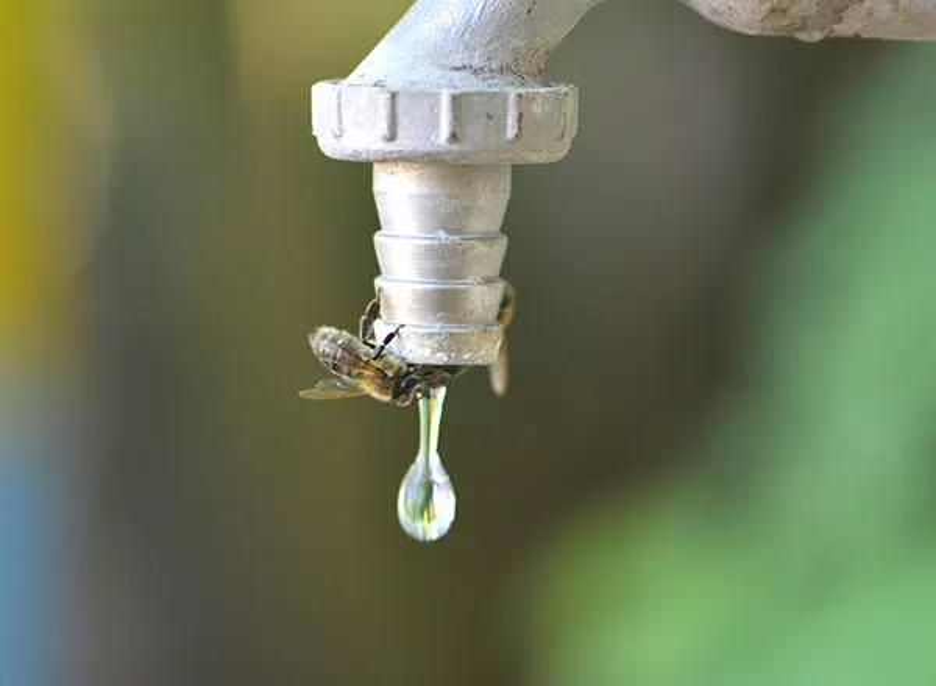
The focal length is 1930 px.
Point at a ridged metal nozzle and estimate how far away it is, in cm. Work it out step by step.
Position in the image: (442, 259)
Edges: (439, 164), (443, 364)
Span in pixels = √((443 - 439)² + (364 - 164)²) = 200 px
Physical span ≈ 2.0 cm
Distance = focal length × physical span / span in pixels = 1930 × 2.0 / 200 = 19.3 cm
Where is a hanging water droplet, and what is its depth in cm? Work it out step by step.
Position in the image: (428, 480)
Edges: (423, 540), (436, 388)
Span in pixels = √((436 - 423)² + (540 - 388)²) = 153 px
Physical span ≈ 1.7 cm
Distance = focal length × physical span / span in pixels = 1930 × 1.7 / 153 = 21.4 cm
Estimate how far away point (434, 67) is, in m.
0.188
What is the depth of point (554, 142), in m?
0.187
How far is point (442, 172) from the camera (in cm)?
18.7
